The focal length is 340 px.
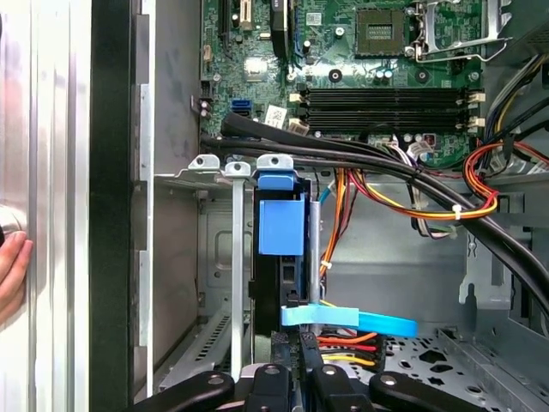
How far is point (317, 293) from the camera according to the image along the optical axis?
173 mm

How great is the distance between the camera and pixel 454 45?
28.2 cm

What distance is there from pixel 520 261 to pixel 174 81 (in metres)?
0.255

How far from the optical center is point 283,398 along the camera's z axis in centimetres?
9.4

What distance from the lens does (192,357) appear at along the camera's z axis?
21.7 cm

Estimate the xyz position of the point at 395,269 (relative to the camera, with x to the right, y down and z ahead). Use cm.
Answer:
(11.2, 5.6, 31.4)

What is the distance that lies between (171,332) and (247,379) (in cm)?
14.4

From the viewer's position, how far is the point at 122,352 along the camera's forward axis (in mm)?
150

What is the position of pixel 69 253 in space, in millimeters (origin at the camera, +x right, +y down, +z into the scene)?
(-204, 43, 333)

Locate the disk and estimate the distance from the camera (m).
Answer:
(282, 225), 0.161 m

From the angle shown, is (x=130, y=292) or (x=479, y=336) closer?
(x=130, y=292)

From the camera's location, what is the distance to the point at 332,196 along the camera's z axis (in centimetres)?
30.4

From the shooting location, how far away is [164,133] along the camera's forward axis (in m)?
0.228

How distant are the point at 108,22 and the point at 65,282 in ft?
0.904

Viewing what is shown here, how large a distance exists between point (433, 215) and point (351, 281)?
0.408 ft

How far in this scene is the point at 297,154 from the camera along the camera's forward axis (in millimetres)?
231

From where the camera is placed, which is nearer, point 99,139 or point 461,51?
point 99,139

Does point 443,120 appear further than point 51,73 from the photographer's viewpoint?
No
